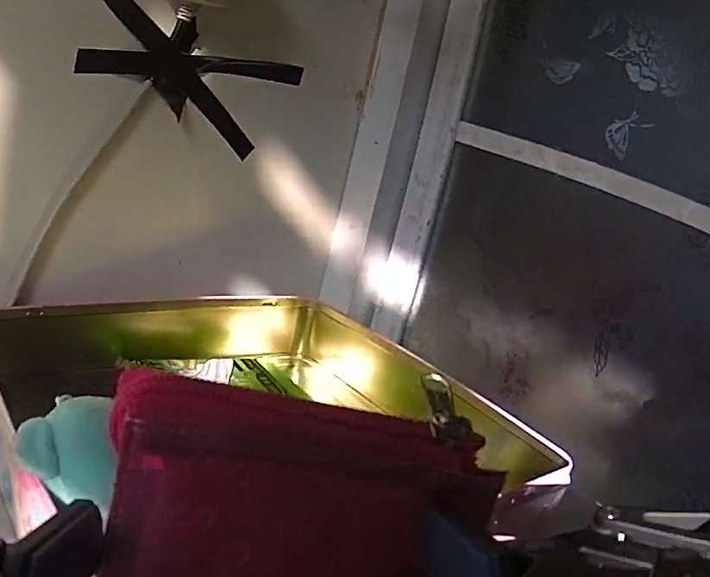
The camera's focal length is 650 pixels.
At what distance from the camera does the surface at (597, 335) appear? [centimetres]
About 60.4 cm
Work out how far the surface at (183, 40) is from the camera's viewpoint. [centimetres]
About 47.1 cm
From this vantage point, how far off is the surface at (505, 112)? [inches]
About 25.3 in
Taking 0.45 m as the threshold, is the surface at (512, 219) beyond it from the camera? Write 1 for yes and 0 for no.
1
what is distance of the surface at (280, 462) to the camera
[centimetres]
About 11.7 cm
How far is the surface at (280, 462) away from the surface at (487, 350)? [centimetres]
About 58.4 cm
